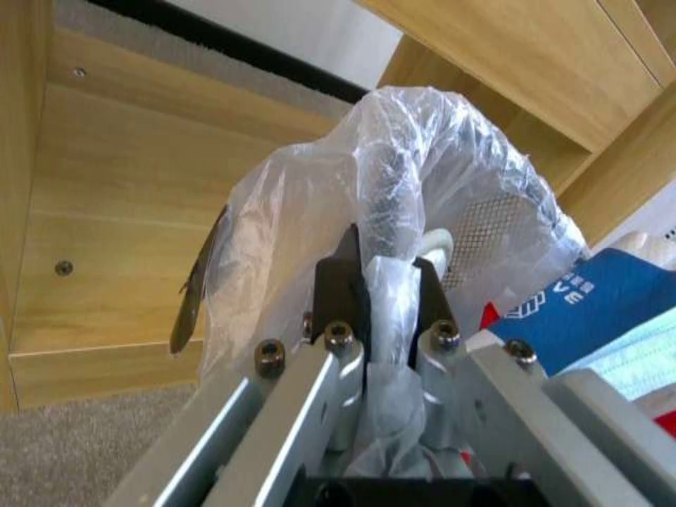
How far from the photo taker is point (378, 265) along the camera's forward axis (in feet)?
0.349

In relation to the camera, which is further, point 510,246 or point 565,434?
point 510,246

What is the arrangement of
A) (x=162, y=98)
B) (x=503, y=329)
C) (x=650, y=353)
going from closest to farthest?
(x=650, y=353) < (x=503, y=329) < (x=162, y=98)

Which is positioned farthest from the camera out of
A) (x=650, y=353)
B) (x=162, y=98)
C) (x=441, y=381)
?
(x=162, y=98)

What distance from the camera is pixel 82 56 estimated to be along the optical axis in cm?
47.4

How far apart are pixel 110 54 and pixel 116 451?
423mm

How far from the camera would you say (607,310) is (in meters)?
0.165

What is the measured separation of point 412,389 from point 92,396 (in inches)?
16.01

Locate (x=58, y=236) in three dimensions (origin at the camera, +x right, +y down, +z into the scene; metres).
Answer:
(-0.289, -0.013, 0.345)

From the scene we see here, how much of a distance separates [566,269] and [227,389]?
0.200 metres

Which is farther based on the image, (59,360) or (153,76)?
(153,76)

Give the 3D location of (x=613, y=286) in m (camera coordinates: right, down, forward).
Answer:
(0.140, 0.013, 0.171)

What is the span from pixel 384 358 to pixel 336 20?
2.970ft

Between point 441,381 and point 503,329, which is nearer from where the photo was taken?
point 441,381

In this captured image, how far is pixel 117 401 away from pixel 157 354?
7.8cm

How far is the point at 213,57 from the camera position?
2.620 feet

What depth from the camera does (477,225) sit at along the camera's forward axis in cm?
20.0

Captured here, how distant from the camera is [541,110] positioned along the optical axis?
1.072 feet

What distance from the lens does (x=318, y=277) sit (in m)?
0.112

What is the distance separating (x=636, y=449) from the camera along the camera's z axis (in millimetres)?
66

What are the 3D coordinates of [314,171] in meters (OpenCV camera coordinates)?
(-0.010, -0.026, 0.146)

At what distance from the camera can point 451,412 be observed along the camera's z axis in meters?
0.095

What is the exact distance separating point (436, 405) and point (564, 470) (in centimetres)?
4.0
